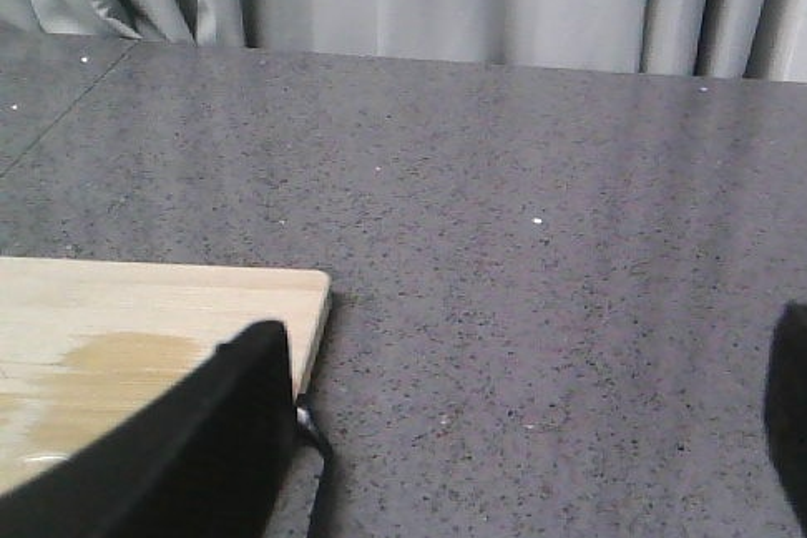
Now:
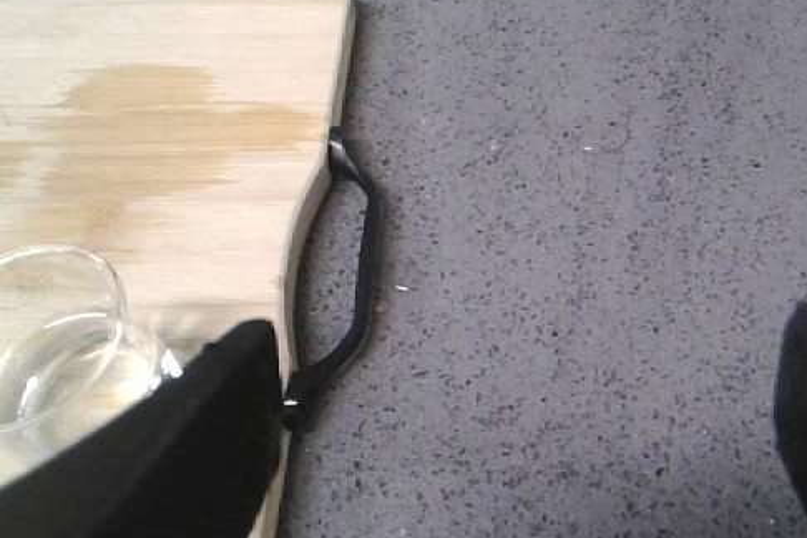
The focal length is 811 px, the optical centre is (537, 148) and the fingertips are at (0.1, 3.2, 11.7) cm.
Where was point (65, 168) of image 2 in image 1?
[51, 418]
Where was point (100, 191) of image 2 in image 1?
[79, 440]
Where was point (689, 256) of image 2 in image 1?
[621, 529]
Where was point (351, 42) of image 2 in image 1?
[324, 324]
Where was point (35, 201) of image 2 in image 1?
[17, 446]
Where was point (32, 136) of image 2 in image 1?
[25, 390]
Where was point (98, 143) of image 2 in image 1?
[86, 398]
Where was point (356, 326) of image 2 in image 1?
out of view
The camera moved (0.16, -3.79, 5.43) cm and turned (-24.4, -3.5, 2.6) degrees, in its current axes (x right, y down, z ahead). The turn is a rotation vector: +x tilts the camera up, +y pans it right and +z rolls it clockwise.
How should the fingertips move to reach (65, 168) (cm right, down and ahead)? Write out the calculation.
Same point in image 1: (51, 418)
Lens distortion: small
Corrected for the turn = (51, 418) rotated by (24.4, 3.5, -2.6) degrees = (142, 79)
Parallax in y = 79 - 168 = -89 px
Pixels from centre = 79 - 148 = -69 px
Depth = (focal length * move down - pixels from centre * move ahead) / parallax = (811 * (-3.79) - (-69) * 5.43) / (-89) = (-3073.69 - (-374.67)) / (-89) = -2699.02 / (-89) = 30.3 cm
Right of the camera: about -17.4 cm
Down from the camera: about 0.7 cm
Offset = (right, down, depth) - fingertips = (-17.4, 0.7, 30.3) - (0.1, 3.2, 11.7) = (-17.5, -2.5, 18.6) cm
Between the fingers? no
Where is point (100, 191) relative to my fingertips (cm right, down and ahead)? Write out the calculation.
Same point in image 1: (79, 440)
Lens distortion: small
Corrected for the turn = (79, 440) rotated by (24.4, 3.5, -2.6) degrees = (172, 97)
Parallax in y = 97 - 191 = -94 px
Pixels from centre = 97 - 148 = -51 px
Depth = (focal length * move down - pixels from centre * move ahead) / parallax = (811 * (-3.79) - (-51) * 5.43) / (-94) = (-3073.69 - (-276.93)) / (-94) = -2796.76 / (-94) = 29.8 cm
Right of the camera: about -15.9 cm
Down from the camera: about 1.6 cm
Offset = (right, down, depth) - fingertips = (-15.9, 1.6, 29.8) - (0.1, 3.2, 11.7) = (-16.0, -1.6, 18.1) cm
Between the fingers? no
